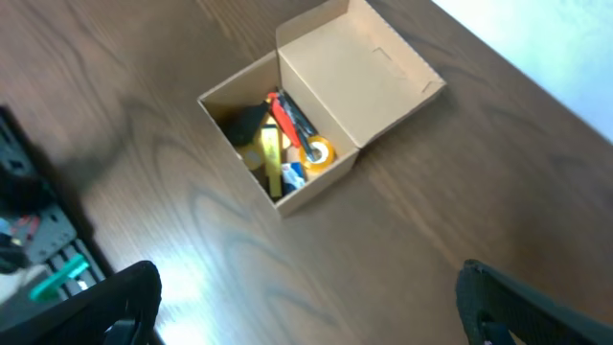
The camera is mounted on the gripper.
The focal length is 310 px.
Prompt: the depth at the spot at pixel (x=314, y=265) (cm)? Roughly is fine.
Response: About 46 centimeters

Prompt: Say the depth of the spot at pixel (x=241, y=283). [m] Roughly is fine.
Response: About 0.46 meters

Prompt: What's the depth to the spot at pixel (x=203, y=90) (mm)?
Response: About 549 millimeters

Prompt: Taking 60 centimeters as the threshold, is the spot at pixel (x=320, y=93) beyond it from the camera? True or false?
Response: False

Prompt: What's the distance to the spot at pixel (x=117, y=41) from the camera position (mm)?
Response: About 582 millimeters

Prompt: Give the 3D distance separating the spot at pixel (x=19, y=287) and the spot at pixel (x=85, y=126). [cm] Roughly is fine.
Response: About 26 centimeters

